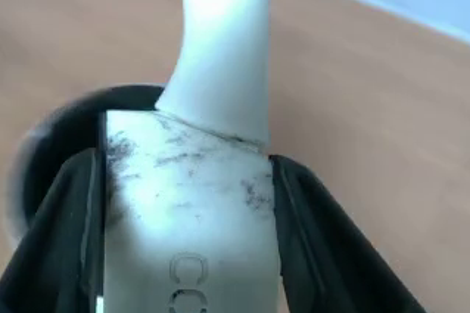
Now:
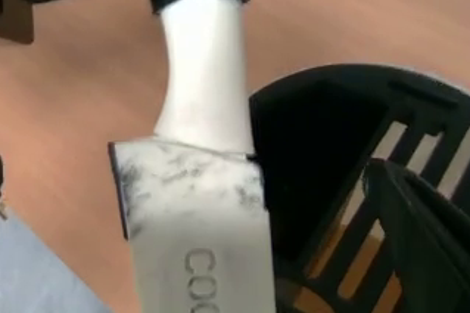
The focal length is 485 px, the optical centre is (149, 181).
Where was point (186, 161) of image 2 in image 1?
moved
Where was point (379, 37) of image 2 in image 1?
hidden
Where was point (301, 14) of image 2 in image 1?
[155, 41]
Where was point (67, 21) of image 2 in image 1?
out of view
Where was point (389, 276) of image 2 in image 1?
hidden
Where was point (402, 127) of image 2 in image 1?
hidden
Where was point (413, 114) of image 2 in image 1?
hidden
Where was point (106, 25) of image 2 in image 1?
out of view
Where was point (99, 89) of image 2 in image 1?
out of view
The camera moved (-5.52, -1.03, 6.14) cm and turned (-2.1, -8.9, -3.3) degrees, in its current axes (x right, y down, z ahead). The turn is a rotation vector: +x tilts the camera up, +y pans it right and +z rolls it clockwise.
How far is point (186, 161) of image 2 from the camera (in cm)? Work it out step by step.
Match in image 1: it moved, so can't triangulate
Depth ~ 12.5 cm
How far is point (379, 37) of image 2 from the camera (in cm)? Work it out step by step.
Match in image 1: hidden, so can't triangulate
Depth ~ 49.2 cm
